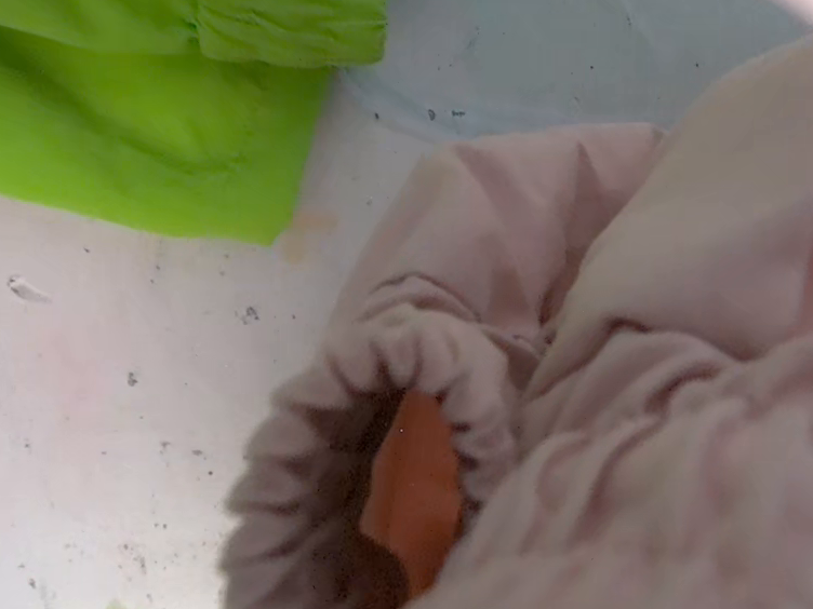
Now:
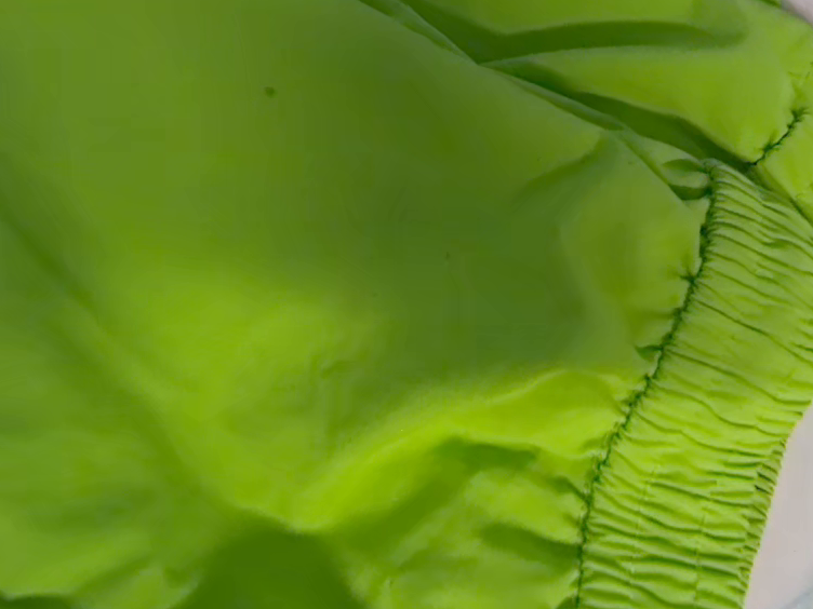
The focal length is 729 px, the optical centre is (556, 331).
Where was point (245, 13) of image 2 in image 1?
out of view
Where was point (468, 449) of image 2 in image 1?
out of view
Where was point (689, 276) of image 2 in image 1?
out of view
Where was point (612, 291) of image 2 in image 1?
out of view
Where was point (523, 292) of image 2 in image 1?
out of view
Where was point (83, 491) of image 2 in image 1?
out of view
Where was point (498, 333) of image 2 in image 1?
out of view
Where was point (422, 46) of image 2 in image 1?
out of view
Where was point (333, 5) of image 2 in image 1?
out of view
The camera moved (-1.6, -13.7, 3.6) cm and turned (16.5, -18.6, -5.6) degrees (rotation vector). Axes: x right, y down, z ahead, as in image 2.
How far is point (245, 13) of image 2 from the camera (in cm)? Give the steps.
Match in image 1: out of view, so can't triangulate
Depth by eye: about 18.4 cm
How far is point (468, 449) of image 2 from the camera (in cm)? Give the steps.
Match in image 1: out of view, so can't triangulate
Depth by eye: about 18.5 cm
